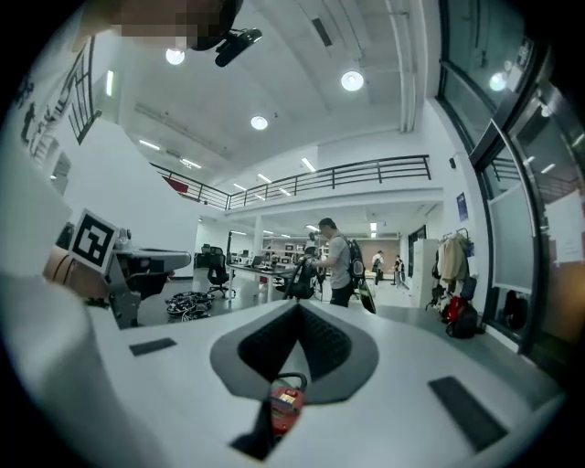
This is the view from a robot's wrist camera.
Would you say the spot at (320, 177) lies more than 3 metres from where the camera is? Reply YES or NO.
YES
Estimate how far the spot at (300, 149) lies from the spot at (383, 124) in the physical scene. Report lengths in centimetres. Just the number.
316.6
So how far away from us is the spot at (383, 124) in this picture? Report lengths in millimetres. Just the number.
3316
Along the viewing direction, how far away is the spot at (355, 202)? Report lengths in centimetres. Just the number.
338.4
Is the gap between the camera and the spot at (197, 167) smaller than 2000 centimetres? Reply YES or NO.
YES
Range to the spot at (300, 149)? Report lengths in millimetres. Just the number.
5027
